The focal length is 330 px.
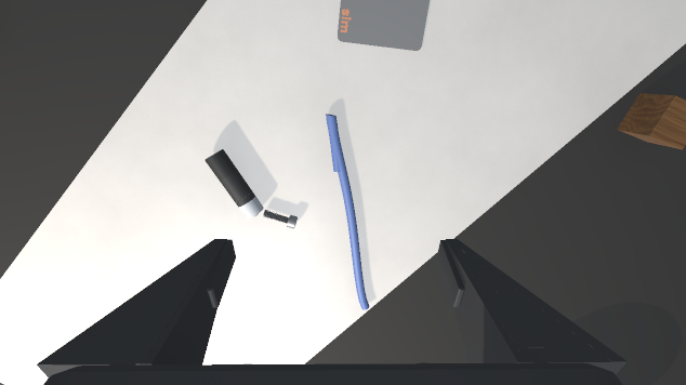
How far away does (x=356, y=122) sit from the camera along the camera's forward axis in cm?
22.8

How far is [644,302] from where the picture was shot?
0.287 m

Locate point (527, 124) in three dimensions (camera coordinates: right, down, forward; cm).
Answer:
(12.8, -4.7, 23.1)

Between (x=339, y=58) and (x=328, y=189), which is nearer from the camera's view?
(x=339, y=58)

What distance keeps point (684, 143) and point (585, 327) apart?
0.172 m

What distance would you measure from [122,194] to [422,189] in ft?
0.716

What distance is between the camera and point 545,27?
210 mm

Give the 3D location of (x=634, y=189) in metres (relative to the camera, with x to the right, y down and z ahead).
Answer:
(0.219, -0.002, 0.251)

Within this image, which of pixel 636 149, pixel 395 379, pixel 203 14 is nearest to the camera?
pixel 395 379

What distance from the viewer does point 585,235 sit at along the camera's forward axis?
0.263 metres

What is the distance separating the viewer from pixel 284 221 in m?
0.244

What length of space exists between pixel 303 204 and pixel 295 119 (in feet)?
0.206

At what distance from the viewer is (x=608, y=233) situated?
263 millimetres

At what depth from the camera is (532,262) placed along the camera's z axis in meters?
0.270

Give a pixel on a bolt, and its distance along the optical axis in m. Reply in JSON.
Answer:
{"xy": [281, 218], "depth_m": 0.243}

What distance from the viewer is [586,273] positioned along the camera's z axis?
0.275 metres

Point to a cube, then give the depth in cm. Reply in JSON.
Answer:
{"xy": [658, 120], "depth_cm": 20.8}

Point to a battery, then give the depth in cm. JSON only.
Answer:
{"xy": [234, 184], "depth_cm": 22.6}

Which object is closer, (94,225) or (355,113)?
(355,113)

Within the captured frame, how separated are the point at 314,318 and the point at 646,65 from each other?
0.990 feet
